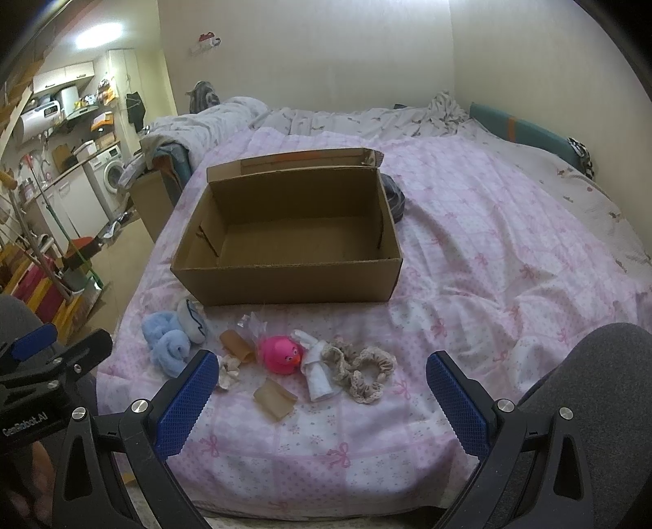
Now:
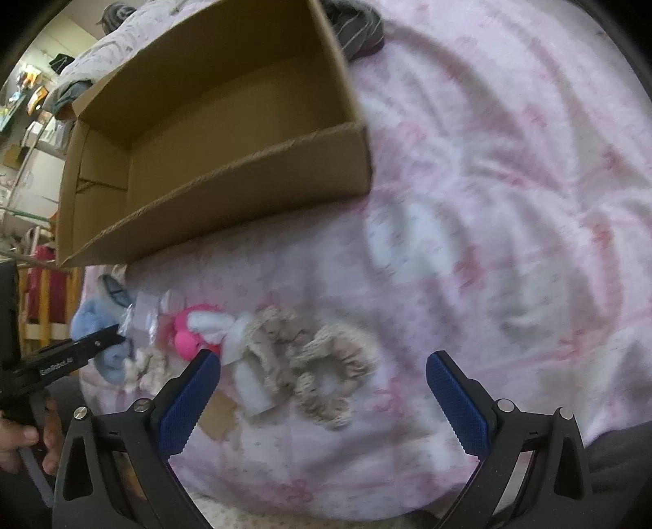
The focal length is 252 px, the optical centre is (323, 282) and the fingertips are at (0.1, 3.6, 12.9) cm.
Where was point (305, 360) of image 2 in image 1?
[360, 360]
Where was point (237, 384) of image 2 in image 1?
[312, 377]
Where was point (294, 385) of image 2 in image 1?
[350, 377]
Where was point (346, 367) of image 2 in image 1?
[379, 366]
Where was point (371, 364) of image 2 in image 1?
[393, 363]
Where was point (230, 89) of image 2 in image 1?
[312, 222]
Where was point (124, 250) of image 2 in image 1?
[223, 292]
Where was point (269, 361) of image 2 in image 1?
[335, 364]
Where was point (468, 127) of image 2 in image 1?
[442, 271]
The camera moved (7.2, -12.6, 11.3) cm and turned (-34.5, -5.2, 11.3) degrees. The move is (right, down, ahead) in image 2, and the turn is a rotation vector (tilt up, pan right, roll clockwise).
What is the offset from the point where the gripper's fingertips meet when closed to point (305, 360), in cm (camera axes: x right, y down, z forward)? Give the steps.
Match in image 1: (360, 360)
Lens distortion: small
Corrected for the turn = (360, 360) rotated by (34.5, 5.2, -11.3) degrees = (384, 193)
Parallax in y = 193 - 360 = -167 px
Pixels from centre = 193 - 282 = -89 px
Depth = (focal length × move down - pixels from centre × move ahead) / parallax = (252 × (-12.6) - (-89) × 11.3) / (-167) = (-3175.2 - (-1005.7)) / (-167) = -2169.5 / (-167) = 13.0 cm
Right of the camera ≈ -1.0 cm
Down from the camera ≈ 4.2 cm
Offset = (right, down, depth) - fingertips = (-1.0, 4.2, 13.0) - (0.1, 3.6, 12.9) = (-1.1, 0.6, 0.1) cm
Would the fingertips close on that exact spot? yes
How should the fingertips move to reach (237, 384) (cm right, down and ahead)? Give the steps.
Match in image 1: (312, 377)
Lens distortion: large, but it has little effect on this depth
Corrected for the turn = (312, 377) rotated by (34.5, 5.2, -11.3) degrees = (339, 219)
Parallax in y = 219 - 384 = -165 px
Pixels from centre = 219 - 282 = -63 px
Depth = (focal length × move down - pixels from centre × move ahead) / parallax = (252 × (-12.6) - (-63) × 11.3) / (-165) = (-3175.2 - (-711.9)) / (-165) = -2463.3 / (-165) = 14.9 cm
Right of the camera ≈ -5.7 cm
Down from the camera ≈ 6.8 cm
Offset = (right, down, depth) - fingertips = (-5.7, 6.8, 14.9) - (0.1, 3.6, 12.9) = (-5.8, 3.2, 2.0) cm
Would the fingertips close on that exact spot? no
